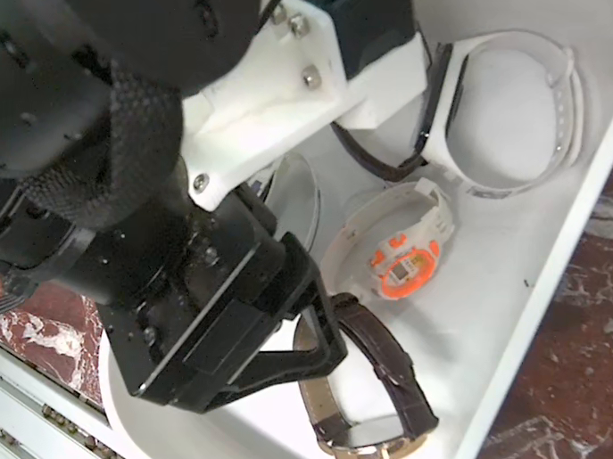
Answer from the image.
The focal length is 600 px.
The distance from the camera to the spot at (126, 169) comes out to 4 inches.
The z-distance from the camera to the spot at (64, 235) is 6 inches.
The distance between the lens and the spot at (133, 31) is 4 inches.
